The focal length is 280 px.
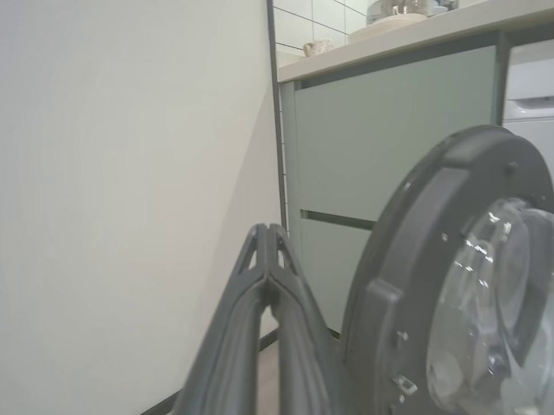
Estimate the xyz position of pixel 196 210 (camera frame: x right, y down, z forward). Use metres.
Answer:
(-0.223, 0.007, 0.785)

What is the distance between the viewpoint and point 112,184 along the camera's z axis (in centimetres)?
64.2

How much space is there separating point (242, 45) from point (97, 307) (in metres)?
0.763

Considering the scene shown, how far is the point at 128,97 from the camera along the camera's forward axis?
61.5 cm

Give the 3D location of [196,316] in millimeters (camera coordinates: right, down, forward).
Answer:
(-242, 327, 859)

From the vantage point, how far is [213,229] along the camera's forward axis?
83.1cm

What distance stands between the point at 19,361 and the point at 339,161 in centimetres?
87.4

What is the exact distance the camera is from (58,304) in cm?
61.7

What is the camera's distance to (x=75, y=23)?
514 mm

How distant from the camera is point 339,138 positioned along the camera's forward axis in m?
0.757

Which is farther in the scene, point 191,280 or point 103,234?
point 191,280

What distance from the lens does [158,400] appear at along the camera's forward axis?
839 millimetres

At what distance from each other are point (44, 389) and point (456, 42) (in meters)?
1.116

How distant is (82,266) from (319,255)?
657mm

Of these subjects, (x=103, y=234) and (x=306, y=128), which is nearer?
(x=103, y=234)

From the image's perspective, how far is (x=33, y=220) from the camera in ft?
1.813

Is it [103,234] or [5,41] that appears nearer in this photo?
[5,41]

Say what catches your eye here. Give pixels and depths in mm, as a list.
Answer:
- plain pale wall [80,173]: 594 mm
- table [426,26]: 486 mm
